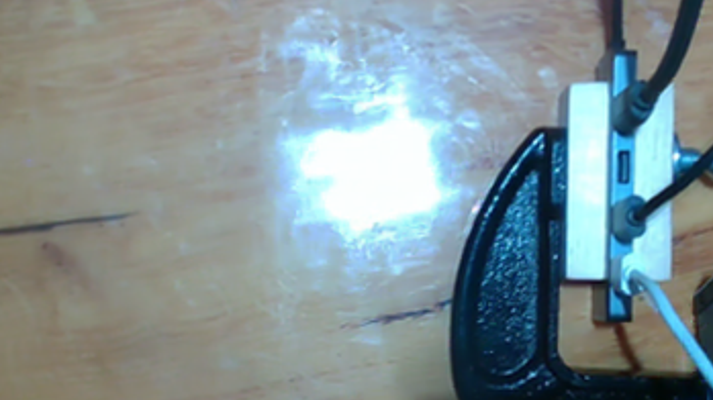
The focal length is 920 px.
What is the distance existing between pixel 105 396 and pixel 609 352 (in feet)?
0.689

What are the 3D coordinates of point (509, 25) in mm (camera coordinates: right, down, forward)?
(63, -71, 387)

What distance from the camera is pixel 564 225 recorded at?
0.357 metres

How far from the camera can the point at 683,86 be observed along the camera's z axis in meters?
0.382

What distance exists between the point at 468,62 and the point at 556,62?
3.6cm

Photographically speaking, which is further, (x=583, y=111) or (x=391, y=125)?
(x=391, y=125)

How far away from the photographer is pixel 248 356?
38.1 cm

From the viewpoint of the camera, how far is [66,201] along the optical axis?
0.390 m

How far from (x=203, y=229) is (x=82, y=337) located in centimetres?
6.9

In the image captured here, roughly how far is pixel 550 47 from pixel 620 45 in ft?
0.089

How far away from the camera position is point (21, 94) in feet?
1.292

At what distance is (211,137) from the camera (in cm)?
38.9

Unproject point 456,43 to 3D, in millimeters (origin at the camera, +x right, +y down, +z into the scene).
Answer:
(41, -64, 387)

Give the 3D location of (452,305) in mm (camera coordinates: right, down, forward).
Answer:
(39, 43, 375)

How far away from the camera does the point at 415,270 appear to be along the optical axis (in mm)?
381

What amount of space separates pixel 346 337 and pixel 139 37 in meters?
0.153

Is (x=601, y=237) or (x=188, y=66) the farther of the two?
(x=188, y=66)

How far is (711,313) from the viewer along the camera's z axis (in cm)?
35.2

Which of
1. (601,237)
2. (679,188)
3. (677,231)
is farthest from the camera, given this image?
(677,231)

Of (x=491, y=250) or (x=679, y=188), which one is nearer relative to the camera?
(x=679, y=188)

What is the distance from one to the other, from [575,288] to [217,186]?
153 mm

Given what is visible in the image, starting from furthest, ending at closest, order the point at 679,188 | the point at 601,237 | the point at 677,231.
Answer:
1. the point at 677,231
2. the point at 601,237
3. the point at 679,188

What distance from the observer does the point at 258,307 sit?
38.3 centimetres
